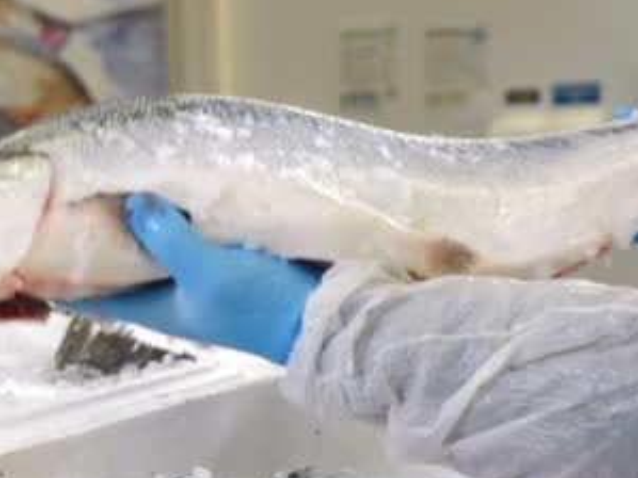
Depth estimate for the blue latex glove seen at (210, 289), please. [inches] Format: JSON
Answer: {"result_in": 44.4}
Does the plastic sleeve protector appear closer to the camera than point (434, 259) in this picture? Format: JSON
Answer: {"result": true}
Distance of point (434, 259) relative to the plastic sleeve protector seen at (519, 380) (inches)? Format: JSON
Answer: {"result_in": 9.0}
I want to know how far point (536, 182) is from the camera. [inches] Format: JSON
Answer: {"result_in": 48.4}
